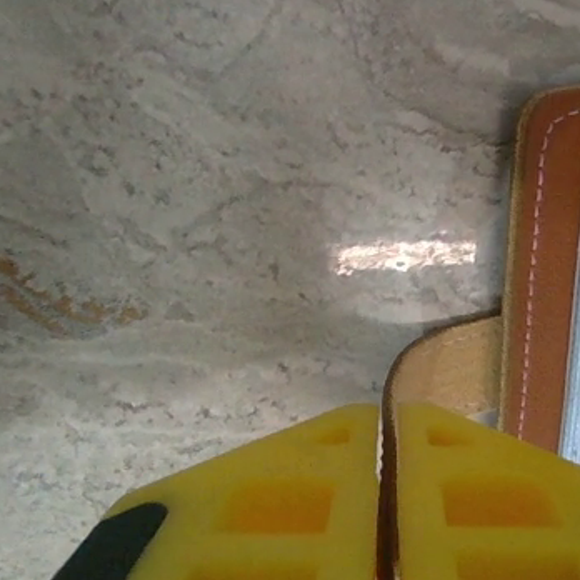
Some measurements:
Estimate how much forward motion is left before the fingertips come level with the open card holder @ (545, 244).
Around 2.7 cm forward.
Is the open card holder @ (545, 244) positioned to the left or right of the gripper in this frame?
right
